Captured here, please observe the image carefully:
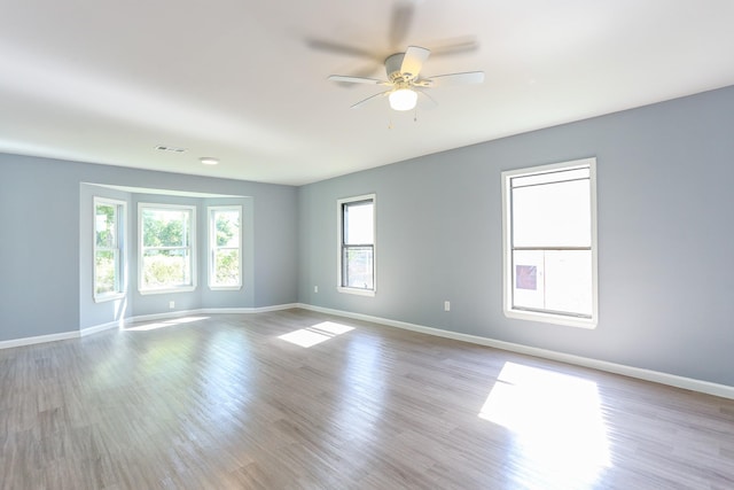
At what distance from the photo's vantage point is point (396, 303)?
572 centimetres

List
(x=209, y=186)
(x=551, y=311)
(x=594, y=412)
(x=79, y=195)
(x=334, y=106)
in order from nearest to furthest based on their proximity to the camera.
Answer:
(x=594, y=412)
(x=334, y=106)
(x=551, y=311)
(x=79, y=195)
(x=209, y=186)

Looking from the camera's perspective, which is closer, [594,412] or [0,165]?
[594,412]

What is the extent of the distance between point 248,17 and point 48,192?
4790 mm

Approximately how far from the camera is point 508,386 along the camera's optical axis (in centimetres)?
329

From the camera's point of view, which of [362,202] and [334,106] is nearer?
[334,106]

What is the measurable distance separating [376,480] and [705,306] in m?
3.17

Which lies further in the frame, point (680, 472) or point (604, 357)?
point (604, 357)

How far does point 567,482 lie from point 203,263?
265 inches

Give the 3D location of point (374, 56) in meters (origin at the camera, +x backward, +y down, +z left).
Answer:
(-2.49, -1.29, -0.05)

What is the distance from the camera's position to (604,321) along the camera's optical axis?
3650 millimetres

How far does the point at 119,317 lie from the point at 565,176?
6.95 metres

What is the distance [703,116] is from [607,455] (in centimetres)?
294

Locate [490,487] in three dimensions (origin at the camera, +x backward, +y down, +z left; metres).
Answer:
(-1.93, 1.29, -0.66)

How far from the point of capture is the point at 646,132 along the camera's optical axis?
3.42 m

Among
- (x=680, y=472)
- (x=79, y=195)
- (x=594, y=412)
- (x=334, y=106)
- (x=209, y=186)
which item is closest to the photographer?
(x=680, y=472)

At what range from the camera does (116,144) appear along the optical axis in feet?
14.5

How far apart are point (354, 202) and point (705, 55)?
4808mm

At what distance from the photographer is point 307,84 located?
114 inches

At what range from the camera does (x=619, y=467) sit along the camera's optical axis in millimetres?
2092

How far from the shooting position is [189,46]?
92.0 inches

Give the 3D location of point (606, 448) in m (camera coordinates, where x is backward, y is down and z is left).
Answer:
(-2.29, 1.28, -1.50)

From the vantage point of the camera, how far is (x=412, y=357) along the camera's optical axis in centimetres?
416
